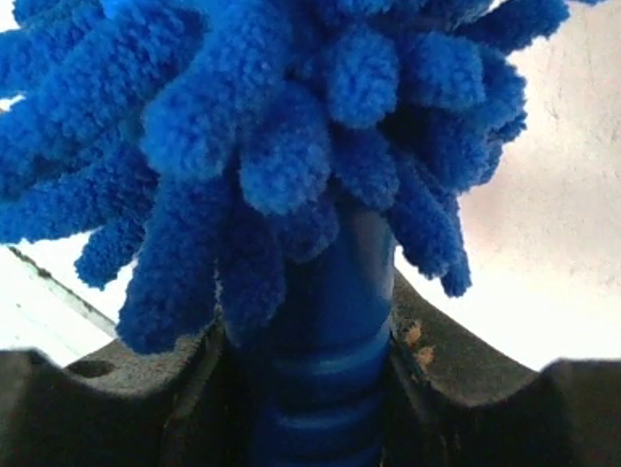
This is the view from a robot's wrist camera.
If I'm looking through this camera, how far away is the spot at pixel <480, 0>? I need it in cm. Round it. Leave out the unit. 8
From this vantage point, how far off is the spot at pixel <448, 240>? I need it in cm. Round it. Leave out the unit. 9
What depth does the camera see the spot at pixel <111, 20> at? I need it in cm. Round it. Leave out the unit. 7
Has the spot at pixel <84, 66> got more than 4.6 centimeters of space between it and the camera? yes
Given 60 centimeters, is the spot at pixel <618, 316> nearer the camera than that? yes
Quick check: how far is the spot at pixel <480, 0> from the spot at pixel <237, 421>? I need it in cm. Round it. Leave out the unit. 7
